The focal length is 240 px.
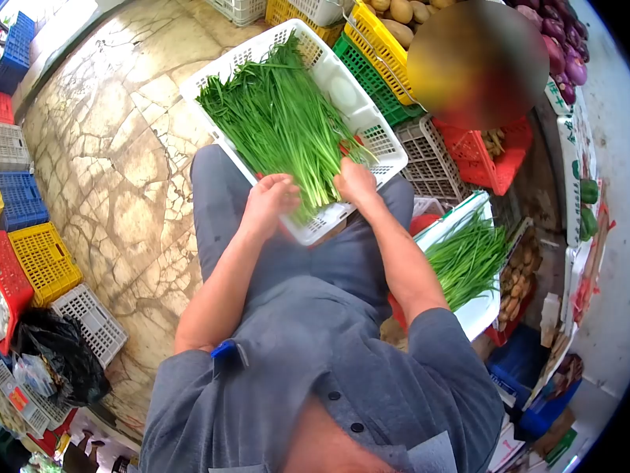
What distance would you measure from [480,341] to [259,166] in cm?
220.3

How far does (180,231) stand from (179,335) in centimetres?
71.3

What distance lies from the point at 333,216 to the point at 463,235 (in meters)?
0.49

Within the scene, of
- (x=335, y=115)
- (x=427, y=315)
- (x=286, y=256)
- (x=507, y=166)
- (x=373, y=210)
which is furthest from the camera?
(x=507, y=166)

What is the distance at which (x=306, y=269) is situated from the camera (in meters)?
0.48

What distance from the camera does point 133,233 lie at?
2.881 feet

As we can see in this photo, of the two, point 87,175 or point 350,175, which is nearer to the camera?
point 350,175

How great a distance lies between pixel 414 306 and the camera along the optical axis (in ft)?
1.25

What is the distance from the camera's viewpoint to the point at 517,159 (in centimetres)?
70.4

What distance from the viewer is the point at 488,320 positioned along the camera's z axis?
0.83 m

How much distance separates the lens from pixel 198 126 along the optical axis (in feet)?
2.90

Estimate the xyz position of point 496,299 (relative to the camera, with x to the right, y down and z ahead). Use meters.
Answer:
(0.819, 0.285, 0.826)

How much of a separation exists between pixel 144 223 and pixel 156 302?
0.39m

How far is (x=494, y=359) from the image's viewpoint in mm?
1599

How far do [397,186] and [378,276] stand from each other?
233mm

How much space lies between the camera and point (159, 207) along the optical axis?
2.894 feet

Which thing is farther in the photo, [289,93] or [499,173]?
[499,173]

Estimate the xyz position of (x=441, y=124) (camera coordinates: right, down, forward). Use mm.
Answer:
(482, -409, 744)

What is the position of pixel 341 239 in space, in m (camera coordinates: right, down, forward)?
(0.059, 0.006, 0.543)

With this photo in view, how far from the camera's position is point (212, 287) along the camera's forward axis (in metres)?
0.37

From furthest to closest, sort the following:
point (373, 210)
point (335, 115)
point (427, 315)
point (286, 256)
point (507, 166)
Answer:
1. point (507, 166)
2. point (335, 115)
3. point (286, 256)
4. point (373, 210)
5. point (427, 315)

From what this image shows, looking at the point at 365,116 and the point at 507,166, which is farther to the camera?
the point at 507,166

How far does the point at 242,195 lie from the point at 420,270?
374mm
